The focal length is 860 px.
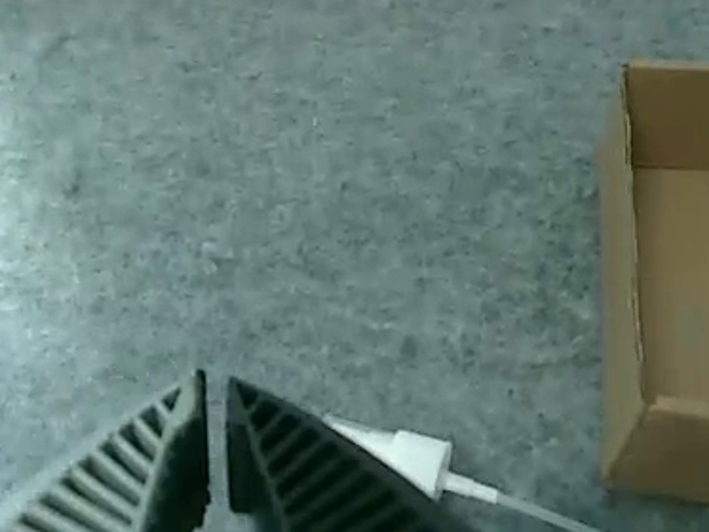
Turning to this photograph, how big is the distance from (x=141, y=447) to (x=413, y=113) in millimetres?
299

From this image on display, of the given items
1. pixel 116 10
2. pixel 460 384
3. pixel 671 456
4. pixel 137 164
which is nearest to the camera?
pixel 671 456

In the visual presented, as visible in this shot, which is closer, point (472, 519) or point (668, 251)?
point (472, 519)

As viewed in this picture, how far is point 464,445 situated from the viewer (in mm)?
286

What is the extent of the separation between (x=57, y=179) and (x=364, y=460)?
0.302 metres

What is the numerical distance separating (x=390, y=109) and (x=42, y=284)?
0.172 meters

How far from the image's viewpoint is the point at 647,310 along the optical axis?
0.316 meters

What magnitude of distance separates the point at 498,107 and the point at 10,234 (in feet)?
0.727

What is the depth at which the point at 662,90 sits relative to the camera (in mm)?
328

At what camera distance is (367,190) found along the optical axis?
14.17 inches

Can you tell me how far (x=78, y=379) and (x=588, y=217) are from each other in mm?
206

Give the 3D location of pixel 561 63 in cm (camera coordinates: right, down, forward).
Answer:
(9.7, -9.5, 40.7)

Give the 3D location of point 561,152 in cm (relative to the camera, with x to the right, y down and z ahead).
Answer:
(8.8, -4.8, 37.0)

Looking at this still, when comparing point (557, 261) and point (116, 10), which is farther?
point (116, 10)

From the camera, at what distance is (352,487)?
0.342 ft

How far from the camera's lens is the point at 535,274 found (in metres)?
0.329

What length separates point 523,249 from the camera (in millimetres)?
337

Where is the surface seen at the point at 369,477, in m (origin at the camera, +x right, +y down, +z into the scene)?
(0.002, 0.026, 0.106)

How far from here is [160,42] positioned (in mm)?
434

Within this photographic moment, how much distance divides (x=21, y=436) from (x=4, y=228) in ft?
0.339

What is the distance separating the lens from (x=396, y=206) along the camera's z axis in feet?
1.161

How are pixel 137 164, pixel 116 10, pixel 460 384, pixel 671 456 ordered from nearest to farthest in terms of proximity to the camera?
pixel 671 456, pixel 460 384, pixel 137 164, pixel 116 10

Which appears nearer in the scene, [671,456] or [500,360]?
[671,456]
